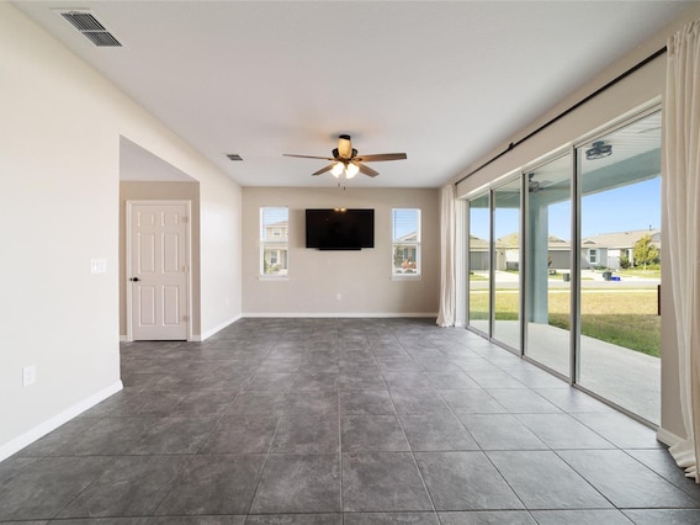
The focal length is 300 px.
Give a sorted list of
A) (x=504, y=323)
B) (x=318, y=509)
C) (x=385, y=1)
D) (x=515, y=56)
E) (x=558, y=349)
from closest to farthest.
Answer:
(x=318, y=509), (x=385, y=1), (x=515, y=56), (x=558, y=349), (x=504, y=323)

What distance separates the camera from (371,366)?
11.5ft

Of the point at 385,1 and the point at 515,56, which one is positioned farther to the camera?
the point at 515,56

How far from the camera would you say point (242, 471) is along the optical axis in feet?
5.77

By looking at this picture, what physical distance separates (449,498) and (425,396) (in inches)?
47.2

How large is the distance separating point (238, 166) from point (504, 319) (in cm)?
486

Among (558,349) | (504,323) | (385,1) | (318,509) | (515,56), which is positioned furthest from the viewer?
(504,323)

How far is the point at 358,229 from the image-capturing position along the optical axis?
6361 mm

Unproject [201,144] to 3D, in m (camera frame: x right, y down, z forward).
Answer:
(-2.02, -1.60, 4.04)

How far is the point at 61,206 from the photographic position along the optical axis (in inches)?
87.2

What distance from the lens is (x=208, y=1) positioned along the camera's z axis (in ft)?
5.89

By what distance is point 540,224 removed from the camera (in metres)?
3.57

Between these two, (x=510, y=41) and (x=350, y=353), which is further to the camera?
(x=350, y=353)

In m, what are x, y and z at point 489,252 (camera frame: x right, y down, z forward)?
(2.18, -0.17, 4.71)

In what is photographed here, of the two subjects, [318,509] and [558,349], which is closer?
[318,509]

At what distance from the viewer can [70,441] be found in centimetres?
204

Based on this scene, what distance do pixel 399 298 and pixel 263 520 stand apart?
5310 millimetres

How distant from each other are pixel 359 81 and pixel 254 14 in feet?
3.20

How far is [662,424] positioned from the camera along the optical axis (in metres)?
2.08

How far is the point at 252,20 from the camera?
1921mm

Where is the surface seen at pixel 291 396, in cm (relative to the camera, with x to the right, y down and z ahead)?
(-54, 122, 273)

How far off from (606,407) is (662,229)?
4.96 feet

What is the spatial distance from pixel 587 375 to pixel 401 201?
446 centimetres
